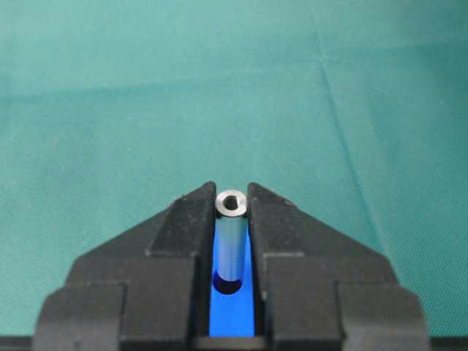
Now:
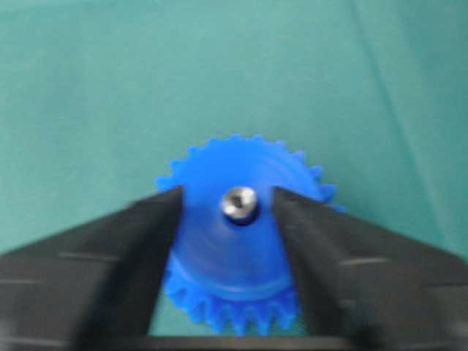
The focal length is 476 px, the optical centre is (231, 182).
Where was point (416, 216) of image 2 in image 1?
hidden
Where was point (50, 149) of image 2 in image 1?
[66, 219]
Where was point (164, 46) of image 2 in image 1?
[167, 131]
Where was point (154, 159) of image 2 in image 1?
hidden
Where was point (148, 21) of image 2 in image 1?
[154, 109]
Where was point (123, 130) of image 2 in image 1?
[129, 204]
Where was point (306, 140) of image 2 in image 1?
hidden
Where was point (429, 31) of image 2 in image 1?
[392, 125]
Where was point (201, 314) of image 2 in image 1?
out of view
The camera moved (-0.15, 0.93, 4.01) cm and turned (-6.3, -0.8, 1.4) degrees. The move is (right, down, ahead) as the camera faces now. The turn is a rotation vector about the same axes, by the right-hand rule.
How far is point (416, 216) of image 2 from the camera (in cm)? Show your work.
In image 1: hidden, so can't triangulate
Depth ≈ 21.3 cm
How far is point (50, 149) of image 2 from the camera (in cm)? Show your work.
In image 1: (66, 219)
Lens distortion: small
With the camera's turn undone = (66, 219) rotated by (6.3, 0.8, -1.4) degrees = (74, 170)
Disparity in x = 74 − 50 = 24 px
Pixels from centre = 74 − 231 = -157 px
Depth = (focal length × move right − pixels from centre × move ahead) / disparity = (476 × (-0.15) − (-157) × 4.01) / 24 = (-71.4 − (-629.57)) / 24 = 558.17 / 24 = 23.3 cm
